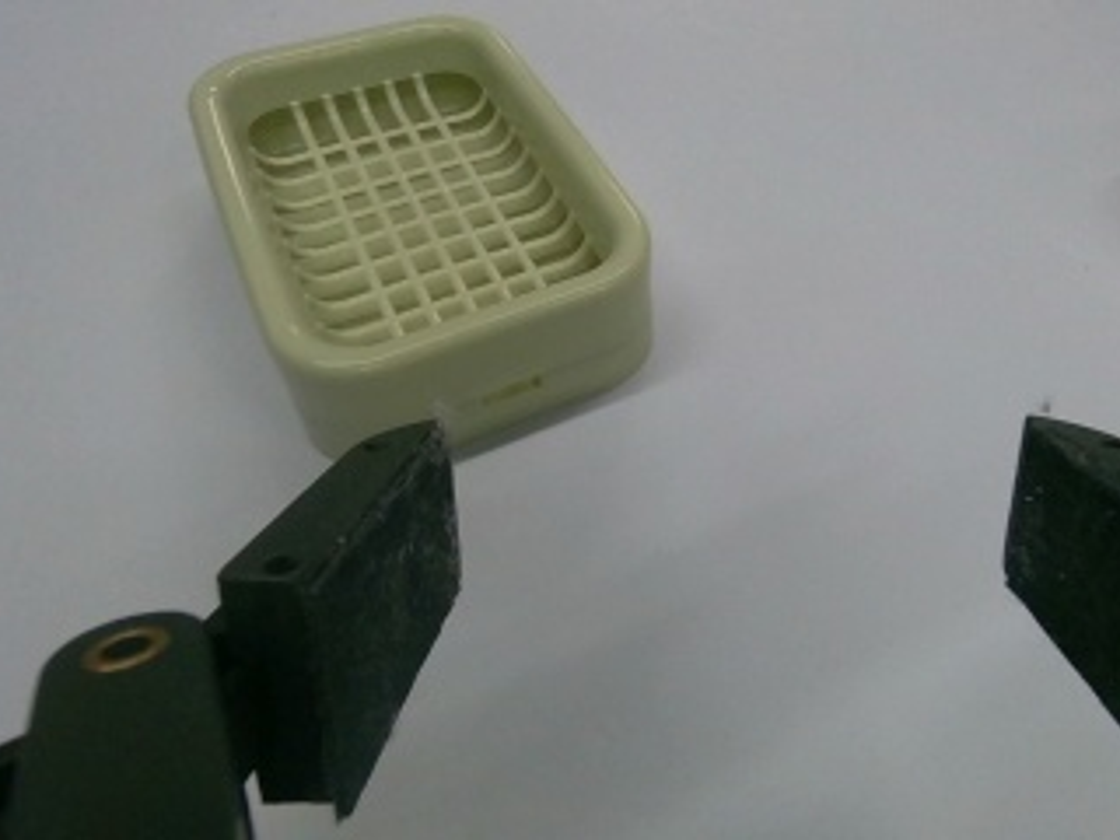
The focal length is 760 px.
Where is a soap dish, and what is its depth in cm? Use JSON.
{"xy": [421, 218], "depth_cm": 19.2}
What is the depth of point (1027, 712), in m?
0.15
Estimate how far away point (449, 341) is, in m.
0.15
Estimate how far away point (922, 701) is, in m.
0.15
